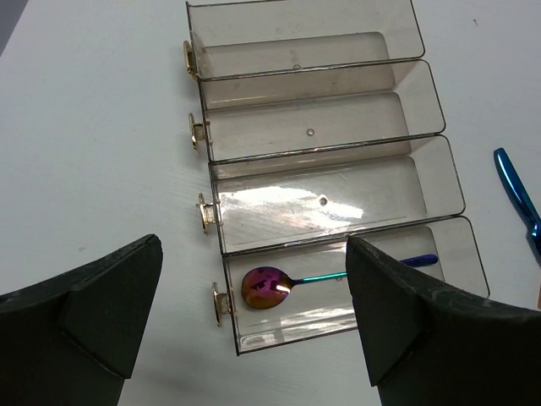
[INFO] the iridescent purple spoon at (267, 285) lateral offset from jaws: Right: 0.008 meters
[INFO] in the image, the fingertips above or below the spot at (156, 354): Above
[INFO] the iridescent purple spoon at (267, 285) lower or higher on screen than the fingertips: Lower
